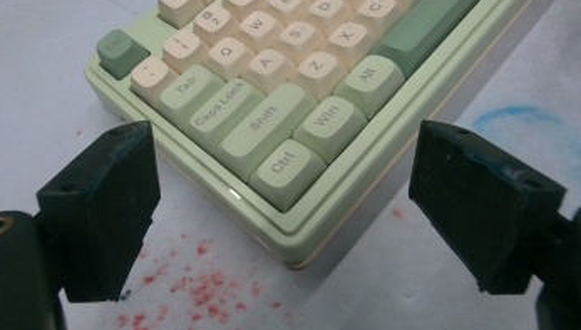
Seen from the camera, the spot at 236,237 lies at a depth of 14.3 cm.
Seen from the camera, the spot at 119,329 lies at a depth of 13.2 cm.
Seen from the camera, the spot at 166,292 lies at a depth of 13.6 cm.
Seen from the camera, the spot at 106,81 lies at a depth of 16.2 cm.
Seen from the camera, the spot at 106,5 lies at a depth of 25.0 cm.
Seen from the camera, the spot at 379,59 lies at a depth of 13.9 cm.
